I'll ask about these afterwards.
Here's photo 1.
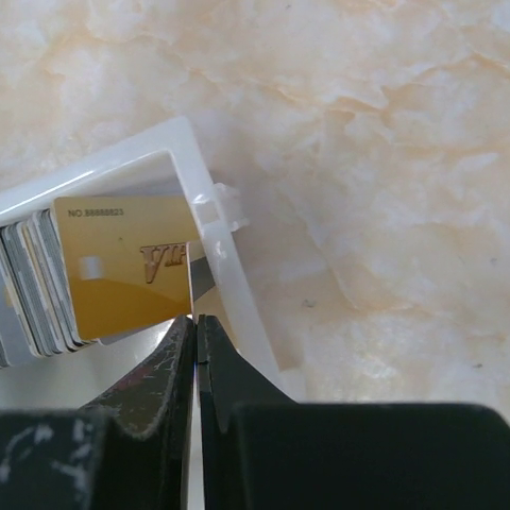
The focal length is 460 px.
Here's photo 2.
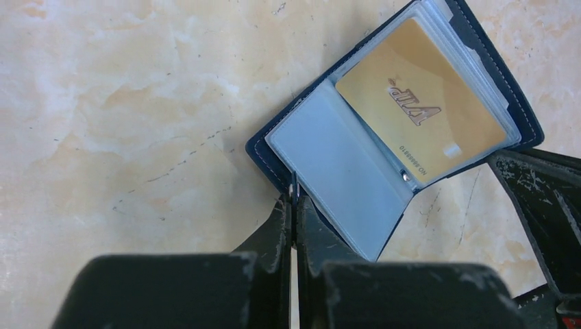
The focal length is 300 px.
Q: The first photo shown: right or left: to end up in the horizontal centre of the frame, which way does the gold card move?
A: Right
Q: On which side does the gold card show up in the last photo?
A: Right
